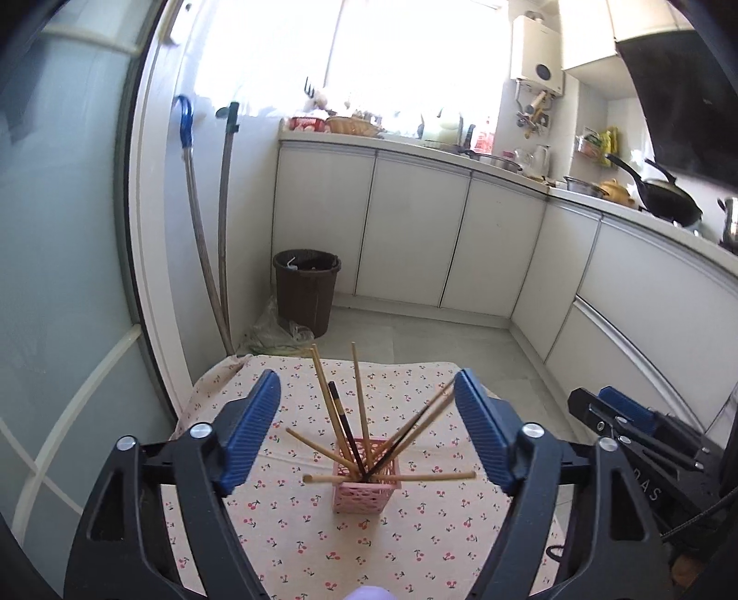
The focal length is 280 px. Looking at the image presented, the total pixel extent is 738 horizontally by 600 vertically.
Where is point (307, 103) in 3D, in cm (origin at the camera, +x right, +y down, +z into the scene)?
(-33.3, -106.1, 123.3)

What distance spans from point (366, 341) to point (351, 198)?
593 millimetres

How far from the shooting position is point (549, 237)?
1069 mm

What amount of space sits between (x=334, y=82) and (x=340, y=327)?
1.53 metres

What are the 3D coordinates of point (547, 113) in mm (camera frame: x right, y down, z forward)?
(1157, -1221, 1275)

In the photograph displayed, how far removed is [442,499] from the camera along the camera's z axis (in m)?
0.34

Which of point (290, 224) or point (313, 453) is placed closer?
point (313, 453)

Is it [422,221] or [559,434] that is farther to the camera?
[422,221]

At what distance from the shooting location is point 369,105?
4.720 feet

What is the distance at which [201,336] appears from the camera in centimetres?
68.0

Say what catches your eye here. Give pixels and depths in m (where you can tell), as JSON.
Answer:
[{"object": "cherry-print cloth", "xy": [415, 545]}, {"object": "brown bin", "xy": [305, 291], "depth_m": 0.993}, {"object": "pink lattice holder", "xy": [367, 480]}]

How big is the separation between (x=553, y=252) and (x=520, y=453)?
125.6cm

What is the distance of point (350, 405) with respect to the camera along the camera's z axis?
496mm

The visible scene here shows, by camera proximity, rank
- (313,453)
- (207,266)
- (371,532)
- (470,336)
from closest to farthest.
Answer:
(371,532), (313,453), (207,266), (470,336)

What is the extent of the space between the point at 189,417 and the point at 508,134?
200.9cm

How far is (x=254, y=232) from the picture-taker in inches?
39.06

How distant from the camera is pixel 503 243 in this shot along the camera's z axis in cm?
118.6

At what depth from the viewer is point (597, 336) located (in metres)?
0.73
